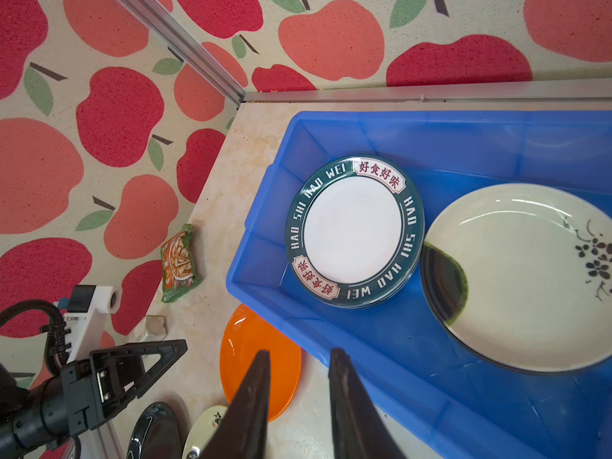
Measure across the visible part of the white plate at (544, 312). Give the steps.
Real span ≈ 14.9 cm
Edge pixels: (514, 369), (553, 188)
Apparent span = √((553 - 514)² + (369 - 188)²) = 185 px
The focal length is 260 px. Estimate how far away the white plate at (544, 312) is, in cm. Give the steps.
Distance = focal length · real span / apparent span = 260 · 14.9 / 185 = 20.9 cm
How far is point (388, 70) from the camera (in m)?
0.410
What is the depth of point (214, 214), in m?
0.562
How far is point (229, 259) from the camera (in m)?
0.493
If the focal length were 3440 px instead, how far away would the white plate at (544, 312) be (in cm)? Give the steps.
Distance = focal length · real span / apparent span = 3440 · 14.9 / 185 = 277.1 cm
